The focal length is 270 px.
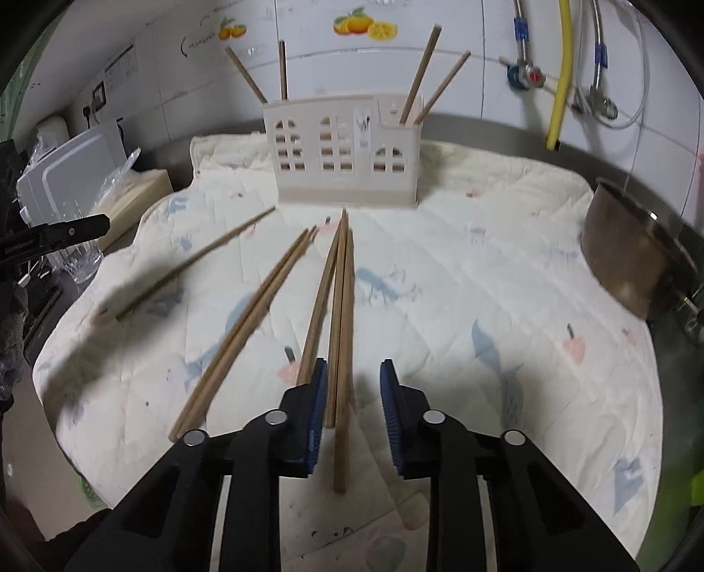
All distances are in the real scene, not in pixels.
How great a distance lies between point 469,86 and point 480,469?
0.457 meters

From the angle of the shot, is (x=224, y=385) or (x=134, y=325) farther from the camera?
(x=134, y=325)

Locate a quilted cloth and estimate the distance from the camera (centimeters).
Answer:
[484, 273], 22.6 centimeters

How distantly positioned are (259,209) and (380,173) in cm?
17.1

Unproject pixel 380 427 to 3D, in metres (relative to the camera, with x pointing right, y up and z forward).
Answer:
(0.017, -0.071, 0.139)

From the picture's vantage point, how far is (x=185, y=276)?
250 millimetres

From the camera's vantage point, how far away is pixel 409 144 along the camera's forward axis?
26.2 centimetres

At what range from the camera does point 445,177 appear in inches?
14.15

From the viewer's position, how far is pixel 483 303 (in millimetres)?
200

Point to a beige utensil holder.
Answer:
(343, 149)

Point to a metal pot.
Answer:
(634,255)

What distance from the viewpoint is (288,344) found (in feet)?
0.603

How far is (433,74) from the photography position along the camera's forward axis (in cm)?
28.9

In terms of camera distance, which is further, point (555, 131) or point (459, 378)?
point (555, 131)

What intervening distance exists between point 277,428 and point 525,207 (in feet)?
1.343

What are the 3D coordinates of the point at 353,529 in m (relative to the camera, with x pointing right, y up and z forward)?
(0.001, -0.114, 0.098)

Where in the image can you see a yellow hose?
(564, 74)

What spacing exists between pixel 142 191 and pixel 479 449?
63.7 cm

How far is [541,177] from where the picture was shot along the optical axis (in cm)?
31.2

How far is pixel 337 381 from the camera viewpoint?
6.33 inches
